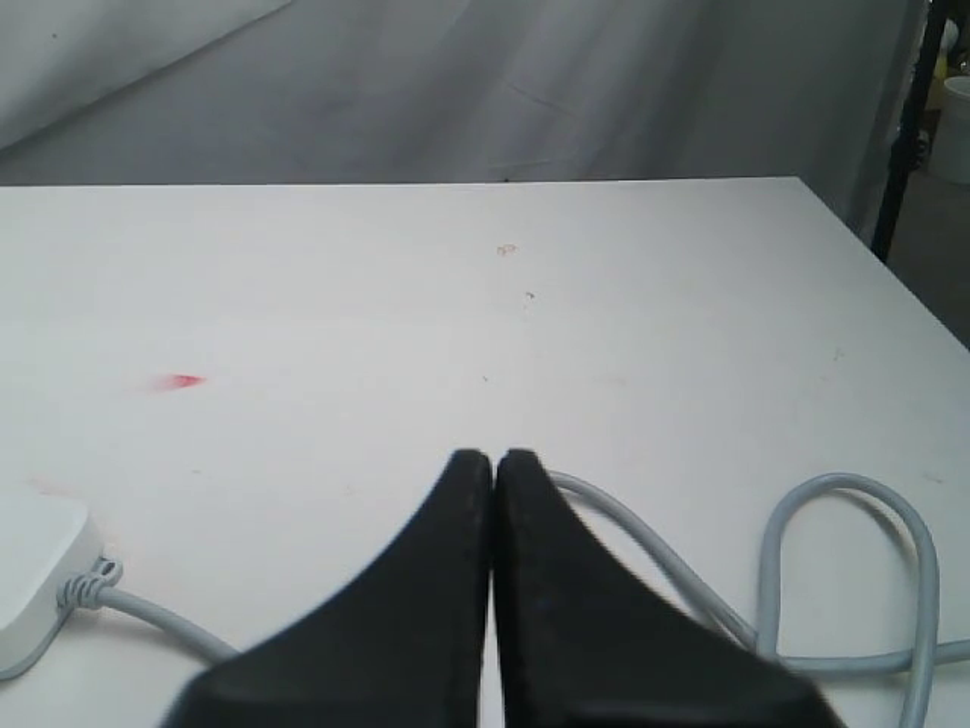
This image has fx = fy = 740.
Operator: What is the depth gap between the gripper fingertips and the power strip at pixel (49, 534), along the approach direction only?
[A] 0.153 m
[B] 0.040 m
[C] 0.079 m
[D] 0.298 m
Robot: A
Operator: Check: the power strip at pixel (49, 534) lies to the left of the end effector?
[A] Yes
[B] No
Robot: A
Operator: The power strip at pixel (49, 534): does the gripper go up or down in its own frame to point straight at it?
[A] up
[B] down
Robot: B
